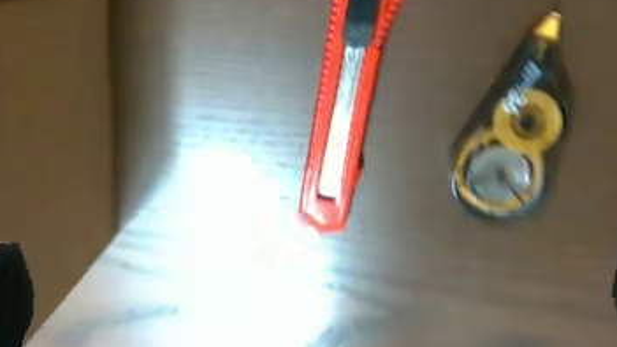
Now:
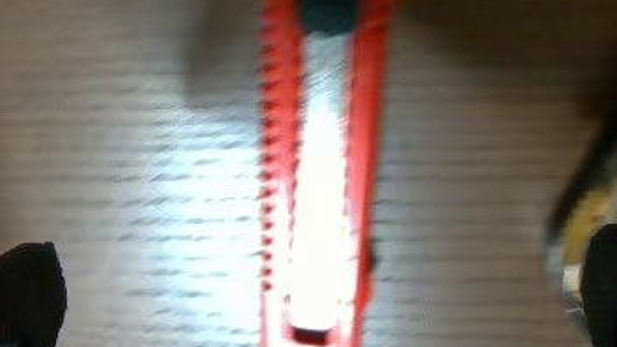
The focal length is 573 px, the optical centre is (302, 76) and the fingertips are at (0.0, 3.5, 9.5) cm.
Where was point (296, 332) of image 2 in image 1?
[319, 196]
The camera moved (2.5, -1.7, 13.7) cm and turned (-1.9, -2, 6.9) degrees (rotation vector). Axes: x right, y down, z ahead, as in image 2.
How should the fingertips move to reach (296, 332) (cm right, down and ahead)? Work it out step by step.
Match in image 1: (319, 196)
Lens distortion: small
Corrected for the turn = (319, 196) rotated by (1.9, 2, -6.9) degrees = (352, 172)
Shift in y = 172 - 332 = -160 px
Pixels from centre = 172 - 76 = 96 px
Depth = (focal length * move down - pixels from centre * move ahead) / shift = (573 * (-1.7) - 96 * 13.7) / (-160) = (-974.1 - 1315.2) / (-160) = -2289.3 / (-160) = 14.3 cm
Right of the camera = (x - centre x) * depth / focal length = (296 - 302) * 14.3 / 573 = -0.1 cm
Down from the camera = (y - centre y) * depth / focal length = (332 - 76) * 14.3 / 573 = 6.4 cm
From the fingertips = (right, down, depth) - fingertips = (-0.1, 6.4, 14.3) - (0.0, 3.5, 9.5) = (-0.1, 2.9, 4.8) cm
Would closing now pinch that exact spot? no
